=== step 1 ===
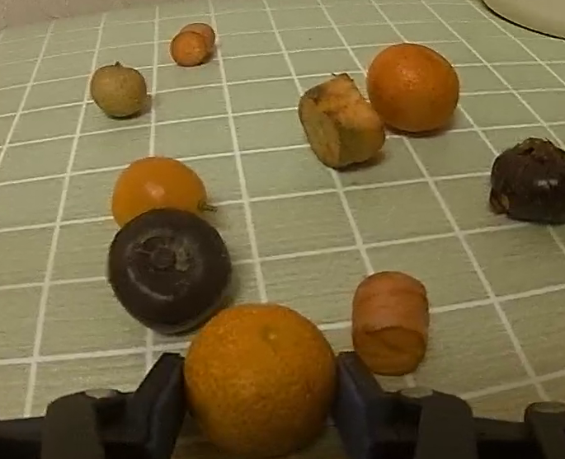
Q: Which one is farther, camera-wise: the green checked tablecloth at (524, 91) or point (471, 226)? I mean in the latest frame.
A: the green checked tablecloth at (524, 91)
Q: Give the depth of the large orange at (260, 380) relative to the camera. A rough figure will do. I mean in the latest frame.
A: 5in
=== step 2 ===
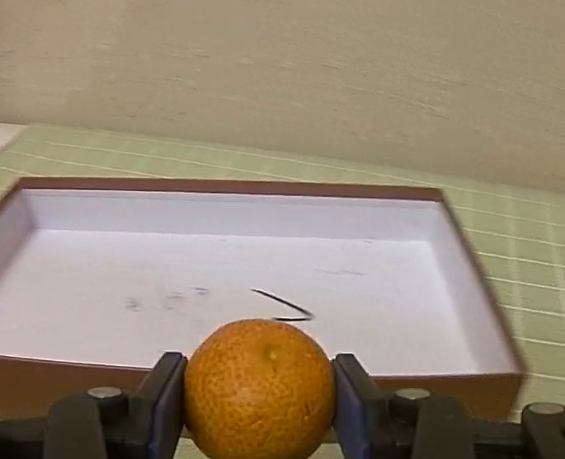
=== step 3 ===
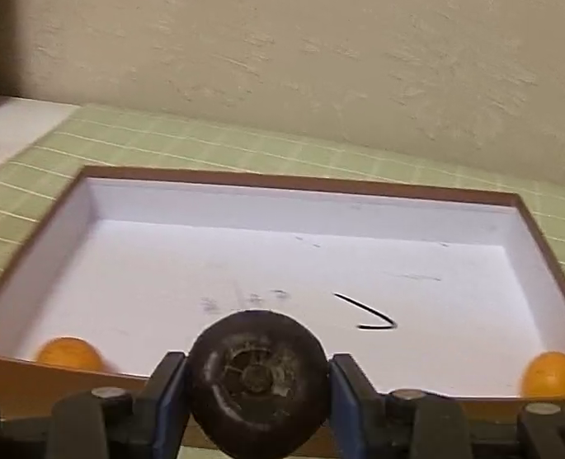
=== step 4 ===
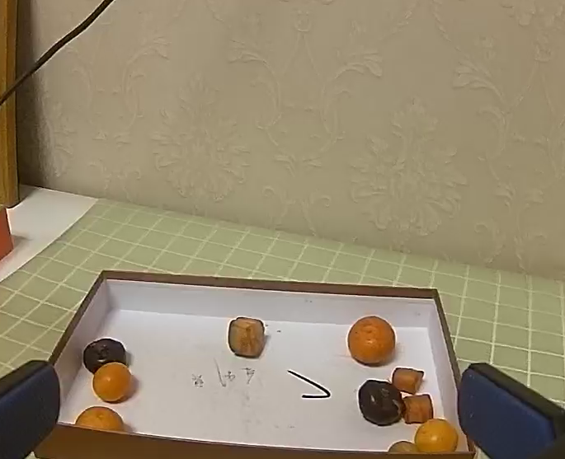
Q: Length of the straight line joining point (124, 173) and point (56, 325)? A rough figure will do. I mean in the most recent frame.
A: 12in
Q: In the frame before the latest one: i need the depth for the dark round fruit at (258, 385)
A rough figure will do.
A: 5in
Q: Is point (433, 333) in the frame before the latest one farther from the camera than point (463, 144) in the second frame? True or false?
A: false
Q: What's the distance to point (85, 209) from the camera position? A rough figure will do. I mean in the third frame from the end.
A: 18in
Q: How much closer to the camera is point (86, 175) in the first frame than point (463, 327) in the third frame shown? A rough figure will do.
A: 4in
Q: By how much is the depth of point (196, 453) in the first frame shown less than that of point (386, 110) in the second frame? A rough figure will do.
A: 17in
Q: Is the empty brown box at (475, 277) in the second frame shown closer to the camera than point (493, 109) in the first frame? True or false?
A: false
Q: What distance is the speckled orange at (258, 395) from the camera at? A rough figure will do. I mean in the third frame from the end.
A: 5in
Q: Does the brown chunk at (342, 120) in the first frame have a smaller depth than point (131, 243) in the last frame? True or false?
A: true
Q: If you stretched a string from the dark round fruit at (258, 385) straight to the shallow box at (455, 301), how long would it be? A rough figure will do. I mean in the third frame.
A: 11in
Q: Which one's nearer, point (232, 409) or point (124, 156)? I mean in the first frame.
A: point (232, 409)
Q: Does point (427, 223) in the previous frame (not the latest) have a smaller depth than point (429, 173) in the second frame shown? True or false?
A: true
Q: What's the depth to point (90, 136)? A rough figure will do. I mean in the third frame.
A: 23in
